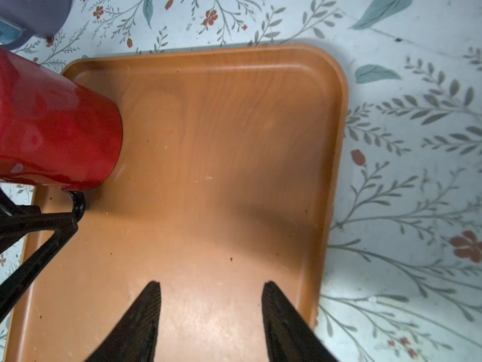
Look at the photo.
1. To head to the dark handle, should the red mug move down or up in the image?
down
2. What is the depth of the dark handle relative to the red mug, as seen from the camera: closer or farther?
farther
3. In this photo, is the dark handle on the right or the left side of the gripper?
left
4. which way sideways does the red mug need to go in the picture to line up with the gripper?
right
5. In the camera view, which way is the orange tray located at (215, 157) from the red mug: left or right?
right
